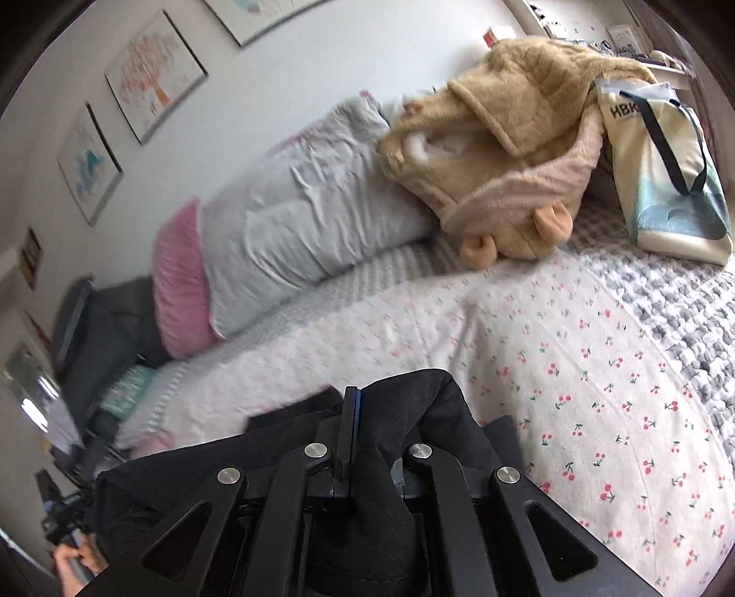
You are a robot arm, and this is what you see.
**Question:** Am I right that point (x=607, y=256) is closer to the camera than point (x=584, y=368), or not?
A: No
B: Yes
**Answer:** A

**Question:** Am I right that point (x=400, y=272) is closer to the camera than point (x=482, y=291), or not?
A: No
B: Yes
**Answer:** A

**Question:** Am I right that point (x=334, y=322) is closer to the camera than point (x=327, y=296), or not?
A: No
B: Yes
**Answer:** B

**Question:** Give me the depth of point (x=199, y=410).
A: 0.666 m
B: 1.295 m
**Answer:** A

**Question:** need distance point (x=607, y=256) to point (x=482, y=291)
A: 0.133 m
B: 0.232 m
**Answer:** B

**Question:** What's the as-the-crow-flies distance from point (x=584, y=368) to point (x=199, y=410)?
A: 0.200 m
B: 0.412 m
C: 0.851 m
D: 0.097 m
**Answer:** C

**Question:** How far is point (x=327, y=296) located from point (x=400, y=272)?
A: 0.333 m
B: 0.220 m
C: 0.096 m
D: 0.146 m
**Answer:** B

